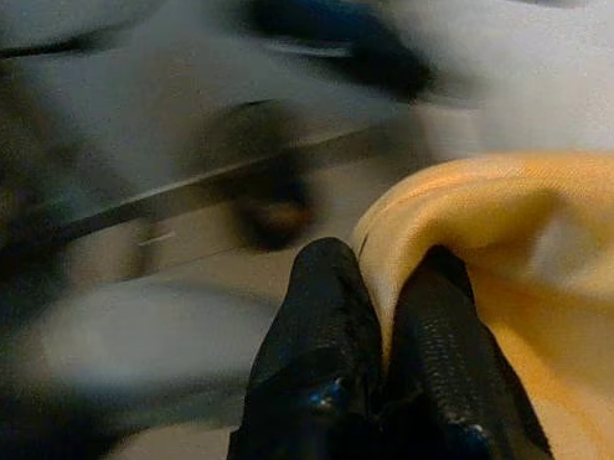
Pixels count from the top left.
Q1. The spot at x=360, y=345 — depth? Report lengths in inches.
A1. About 2.5in from the camera.

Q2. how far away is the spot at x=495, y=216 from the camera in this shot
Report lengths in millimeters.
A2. 76mm from the camera.

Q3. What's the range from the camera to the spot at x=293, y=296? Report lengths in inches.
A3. 2.8in.

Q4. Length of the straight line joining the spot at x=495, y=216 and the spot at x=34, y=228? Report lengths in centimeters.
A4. They're about 106.5cm apart.

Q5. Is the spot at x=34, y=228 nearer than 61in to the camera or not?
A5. Yes.

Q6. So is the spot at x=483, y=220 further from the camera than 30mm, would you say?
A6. Yes.

